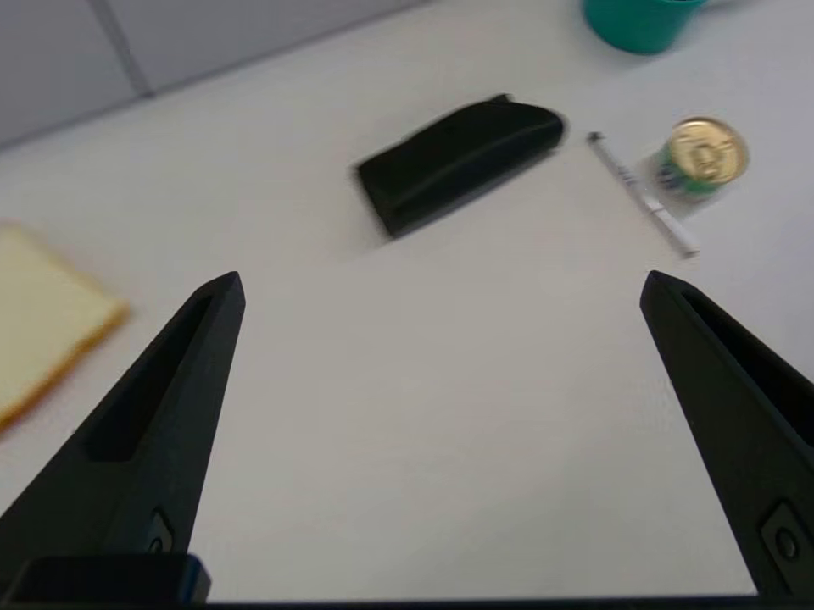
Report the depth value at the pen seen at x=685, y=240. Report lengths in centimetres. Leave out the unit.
47
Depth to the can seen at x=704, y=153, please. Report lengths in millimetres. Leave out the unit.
462
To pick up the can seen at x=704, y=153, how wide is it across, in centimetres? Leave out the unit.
6
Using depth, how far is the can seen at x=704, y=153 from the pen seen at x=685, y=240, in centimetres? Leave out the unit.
7
